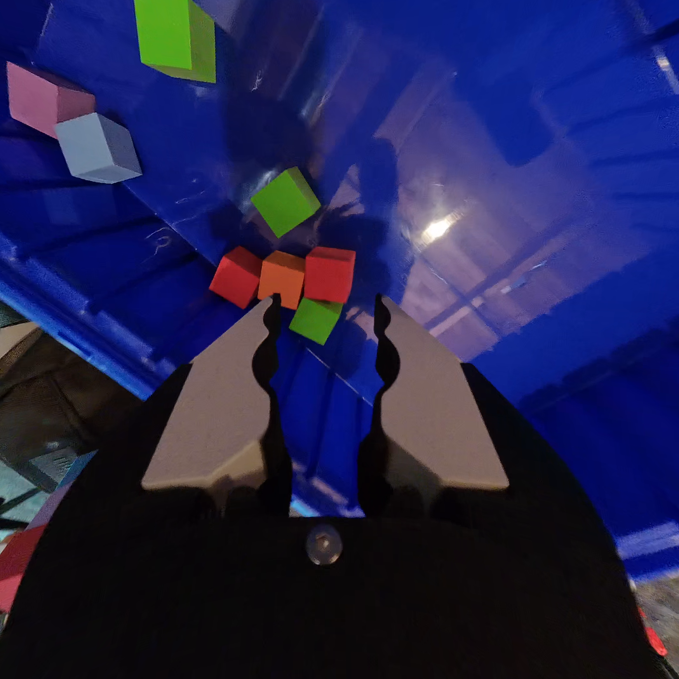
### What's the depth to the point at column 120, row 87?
Approximately 16.2 centimetres.

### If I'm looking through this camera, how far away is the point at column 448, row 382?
About 8.8 centimetres from the camera.

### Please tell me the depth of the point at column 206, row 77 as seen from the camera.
Approximately 14.9 centimetres.

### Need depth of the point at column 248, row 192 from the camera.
The depth is 18.4 centimetres.

